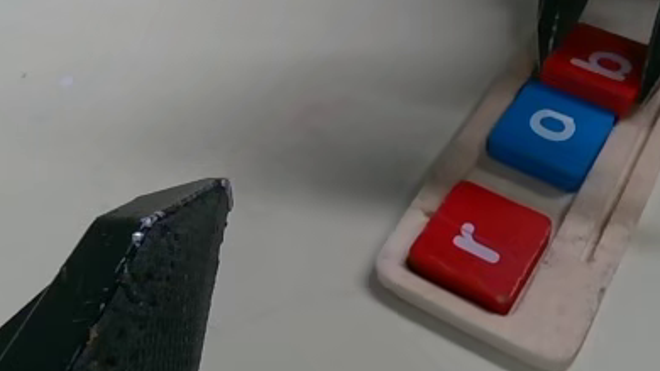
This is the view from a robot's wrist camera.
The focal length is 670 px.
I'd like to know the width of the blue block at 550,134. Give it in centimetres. 3.3 centimetres
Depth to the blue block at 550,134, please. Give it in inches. 8.7 inches
